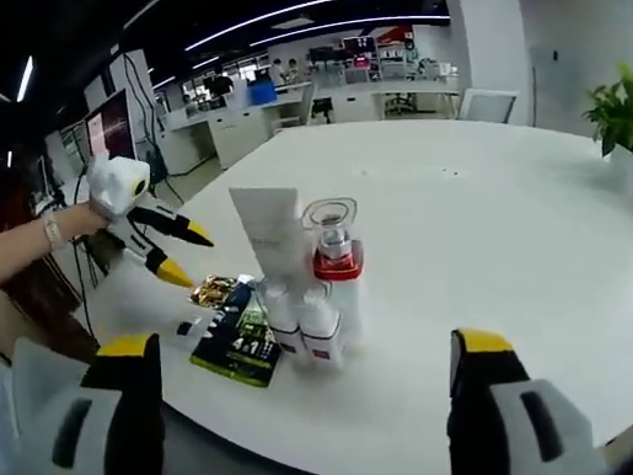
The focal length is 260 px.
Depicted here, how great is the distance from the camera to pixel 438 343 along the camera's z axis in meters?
0.24

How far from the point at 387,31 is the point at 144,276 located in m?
5.89

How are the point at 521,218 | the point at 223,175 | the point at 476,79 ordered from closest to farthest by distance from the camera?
the point at 521,218, the point at 223,175, the point at 476,79

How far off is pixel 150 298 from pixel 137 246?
157 millimetres

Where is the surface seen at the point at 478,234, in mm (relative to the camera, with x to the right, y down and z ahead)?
(264, -1, 363)

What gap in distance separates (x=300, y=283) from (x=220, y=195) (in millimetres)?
560

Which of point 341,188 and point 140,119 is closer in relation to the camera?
point 341,188

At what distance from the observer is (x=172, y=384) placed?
243 millimetres

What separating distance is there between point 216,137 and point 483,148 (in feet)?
9.62

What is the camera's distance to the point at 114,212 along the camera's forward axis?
24.2 cm

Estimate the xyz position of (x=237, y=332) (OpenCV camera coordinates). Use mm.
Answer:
(-97, 120, 299)

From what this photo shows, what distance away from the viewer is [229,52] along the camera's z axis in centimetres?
451.6

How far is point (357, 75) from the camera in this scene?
3.59 metres

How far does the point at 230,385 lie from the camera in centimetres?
24.2

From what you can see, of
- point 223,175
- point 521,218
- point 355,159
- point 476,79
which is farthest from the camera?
point 476,79

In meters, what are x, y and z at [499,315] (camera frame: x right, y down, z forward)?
(0.219, 0.097, 0.244)

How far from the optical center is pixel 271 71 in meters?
4.91

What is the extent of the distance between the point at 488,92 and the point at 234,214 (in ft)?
3.88

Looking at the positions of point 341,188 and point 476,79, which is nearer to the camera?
point 341,188

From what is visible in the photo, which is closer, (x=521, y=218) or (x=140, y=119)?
(x=521, y=218)

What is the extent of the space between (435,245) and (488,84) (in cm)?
253.9

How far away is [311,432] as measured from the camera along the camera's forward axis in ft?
0.63

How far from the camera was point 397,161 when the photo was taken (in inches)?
25.09
